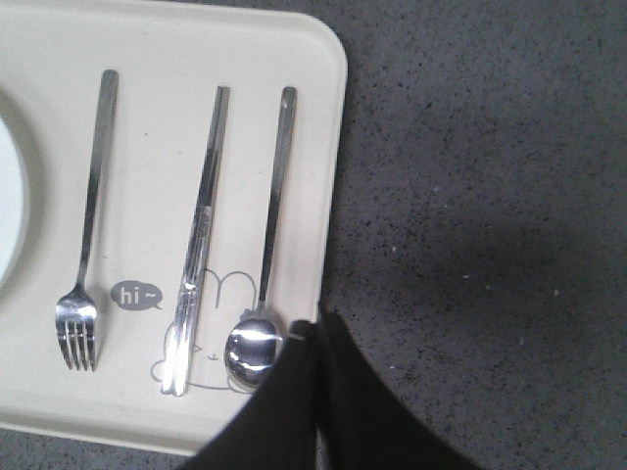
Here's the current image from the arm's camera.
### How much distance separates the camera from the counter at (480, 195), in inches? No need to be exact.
11 inches

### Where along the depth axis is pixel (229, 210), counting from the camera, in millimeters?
298 millimeters

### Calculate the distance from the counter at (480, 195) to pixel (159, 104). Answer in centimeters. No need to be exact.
21 centimeters

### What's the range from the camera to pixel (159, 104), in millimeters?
306 millimeters

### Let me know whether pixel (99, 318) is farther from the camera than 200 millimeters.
Yes

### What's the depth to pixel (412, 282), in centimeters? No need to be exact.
29 centimeters

